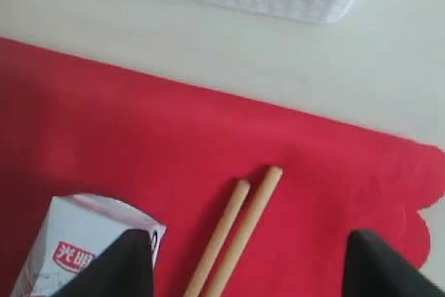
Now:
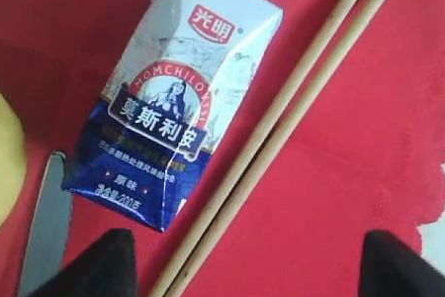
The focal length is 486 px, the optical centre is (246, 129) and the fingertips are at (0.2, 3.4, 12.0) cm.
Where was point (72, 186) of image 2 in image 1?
out of view
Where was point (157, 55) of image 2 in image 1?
[29, 292]
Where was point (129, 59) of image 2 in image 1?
[15, 293]
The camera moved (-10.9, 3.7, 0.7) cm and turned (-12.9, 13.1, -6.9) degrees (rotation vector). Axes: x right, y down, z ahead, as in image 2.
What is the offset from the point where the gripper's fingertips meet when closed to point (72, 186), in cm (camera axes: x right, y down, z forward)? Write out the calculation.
Same point in image 1: out of view, so can't triangulate
Depth by eye ≈ 18.7 cm
Right of the camera = (x - centre x) · depth / focal length = (72 - 246) · 18.7 / 486 = -6.7 cm
Down from the camera = (y - centre y) · depth / focal length = (186 - 129) · 18.7 / 486 = 2.2 cm
Offset = (right, down, depth) - fingertips = (-6.7, 2.2, 18.7) - (0.2, 3.4, 12.0) = (-6.9, -1.2, 6.7) cm
Is that point where the fingertips would close? no
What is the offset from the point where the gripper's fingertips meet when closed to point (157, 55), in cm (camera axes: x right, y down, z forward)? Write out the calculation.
Same point in image 1: (29, 292)
Lens distortion: small
With the camera's turn undone = (29, 292) rotated by (12.9, -13.1, 6.9) degrees = (-122, 155)
Parallax in x = -122 - 157 = -279 px
Pixels from centre = -122 - 246 = -368 px
Depth = (focal length · move right - pixels from centre · move ahead) / parallax = (486 · (-10.9) - (-368) · 0.7) / (-279) = (-5297.4 - (-257.6)) / (-279) = -5039.8 / (-279) = 18.1 cm
Right of the camera = (x - centre x) · depth / focal length = (157 - 246) · 18.1 / 486 = -3.3 cm
Down from the camera = (y - centre y) · depth / focal length = (55 - 129) · 18.1 / 486 = -2.8 cm
Offset = (right, down, depth) - fingertips = (-3.3, -2.8, 18.1) - (0.2, 3.4, 12.0) = (-3.5, -6.2, 6.1) cm
Is that point where the fingertips would close? no
